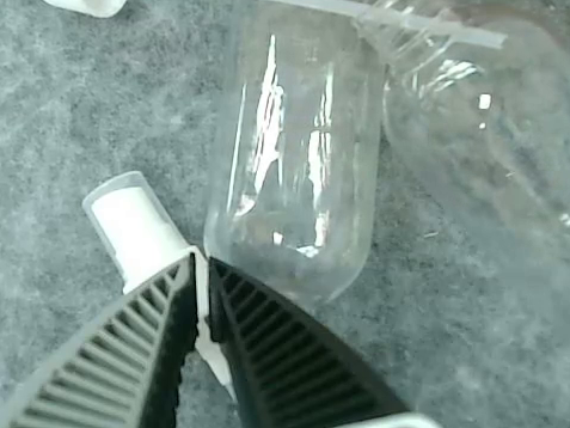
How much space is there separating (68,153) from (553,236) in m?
0.144

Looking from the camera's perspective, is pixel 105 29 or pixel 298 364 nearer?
pixel 298 364

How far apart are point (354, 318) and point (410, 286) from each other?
0.063 ft

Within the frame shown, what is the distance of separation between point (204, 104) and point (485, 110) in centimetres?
8.4

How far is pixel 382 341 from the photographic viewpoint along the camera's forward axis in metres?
0.160

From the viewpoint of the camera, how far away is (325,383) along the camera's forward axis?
93mm

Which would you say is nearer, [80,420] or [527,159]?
[80,420]

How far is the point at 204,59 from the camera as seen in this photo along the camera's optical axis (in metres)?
0.173

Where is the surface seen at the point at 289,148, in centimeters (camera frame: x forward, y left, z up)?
(15.0, -0.1, 1.8)

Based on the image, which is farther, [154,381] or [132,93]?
[132,93]

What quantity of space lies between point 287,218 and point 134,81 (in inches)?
2.70

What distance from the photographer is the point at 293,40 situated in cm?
15.5

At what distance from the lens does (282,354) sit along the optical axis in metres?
0.101

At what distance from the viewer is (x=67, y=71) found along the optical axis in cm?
17.0

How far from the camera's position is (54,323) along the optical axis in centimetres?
15.8

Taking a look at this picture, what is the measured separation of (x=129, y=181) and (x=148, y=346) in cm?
7.6

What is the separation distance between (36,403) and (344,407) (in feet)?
0.165

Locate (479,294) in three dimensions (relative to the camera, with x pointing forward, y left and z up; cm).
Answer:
(16.3, -5.7, -2.4)

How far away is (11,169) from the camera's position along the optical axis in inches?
6.44

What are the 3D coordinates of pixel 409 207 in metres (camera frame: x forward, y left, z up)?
(0.166, -0.038, 0.002)

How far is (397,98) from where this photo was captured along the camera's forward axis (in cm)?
15.9
